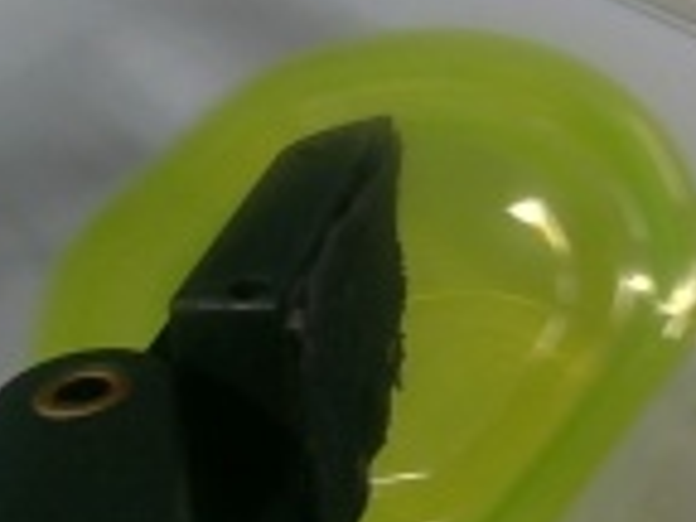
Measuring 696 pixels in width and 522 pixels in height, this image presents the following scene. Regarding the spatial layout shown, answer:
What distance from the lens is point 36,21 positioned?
0.35m

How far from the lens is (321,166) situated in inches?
3.70

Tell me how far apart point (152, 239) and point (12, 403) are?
0.12 m

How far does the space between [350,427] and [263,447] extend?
0.033 ft

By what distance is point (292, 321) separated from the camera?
74 mm

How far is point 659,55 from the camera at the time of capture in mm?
253

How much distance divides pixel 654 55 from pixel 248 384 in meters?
0.21

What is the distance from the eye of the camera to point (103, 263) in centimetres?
18.7

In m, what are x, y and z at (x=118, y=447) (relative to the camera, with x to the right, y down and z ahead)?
(-0.013, 0.011, 0.068)

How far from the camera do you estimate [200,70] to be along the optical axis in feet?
1.02

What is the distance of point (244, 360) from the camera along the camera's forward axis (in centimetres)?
7.5

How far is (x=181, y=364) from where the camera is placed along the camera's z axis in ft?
0.25

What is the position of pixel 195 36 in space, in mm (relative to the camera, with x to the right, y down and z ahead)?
(-44, -67, 322)

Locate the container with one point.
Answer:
[543, 205]
